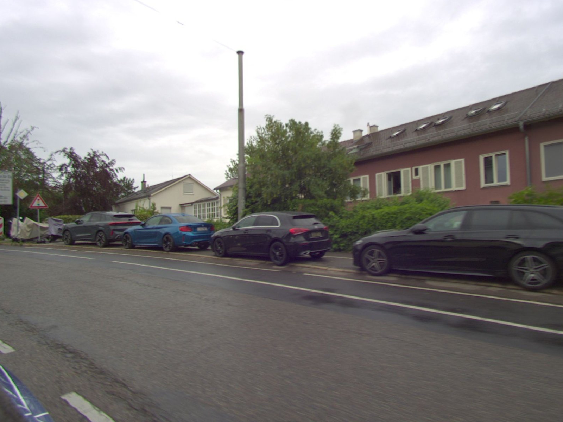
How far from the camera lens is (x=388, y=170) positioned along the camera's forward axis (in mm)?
19715

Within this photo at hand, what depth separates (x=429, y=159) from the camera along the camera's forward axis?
1772cm

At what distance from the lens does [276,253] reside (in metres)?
9.34

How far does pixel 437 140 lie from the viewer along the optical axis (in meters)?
16.9

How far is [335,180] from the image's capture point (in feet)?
48.2

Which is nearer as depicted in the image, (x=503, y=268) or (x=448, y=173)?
(x=503, y=268)

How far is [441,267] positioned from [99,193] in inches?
1684

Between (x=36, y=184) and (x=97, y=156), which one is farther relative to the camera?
(x=36, y=184)

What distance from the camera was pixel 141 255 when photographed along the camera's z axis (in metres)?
13.4

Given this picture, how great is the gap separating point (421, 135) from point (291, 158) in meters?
8.96

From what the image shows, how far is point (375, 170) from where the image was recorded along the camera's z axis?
20466 millimetres

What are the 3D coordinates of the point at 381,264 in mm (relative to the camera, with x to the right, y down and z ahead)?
(2145, 1115, 7482)

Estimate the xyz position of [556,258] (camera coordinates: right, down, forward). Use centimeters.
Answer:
(444, 75, 555)

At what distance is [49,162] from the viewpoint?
182ft

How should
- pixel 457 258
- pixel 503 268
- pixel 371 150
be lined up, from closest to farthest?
pixel 503 268 → pixel 457 258 → pixel 371 150

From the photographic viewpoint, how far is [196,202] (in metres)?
42.4

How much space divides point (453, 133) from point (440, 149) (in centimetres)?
94

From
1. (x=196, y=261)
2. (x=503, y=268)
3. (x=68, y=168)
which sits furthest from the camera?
(x=68, y=168)

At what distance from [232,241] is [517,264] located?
743 cm

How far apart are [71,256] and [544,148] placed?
19.0m

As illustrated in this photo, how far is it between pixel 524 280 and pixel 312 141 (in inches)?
461

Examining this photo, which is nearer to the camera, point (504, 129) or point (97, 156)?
point (504, 129)

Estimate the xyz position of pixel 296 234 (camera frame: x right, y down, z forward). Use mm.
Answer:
(389, 591, 9163)
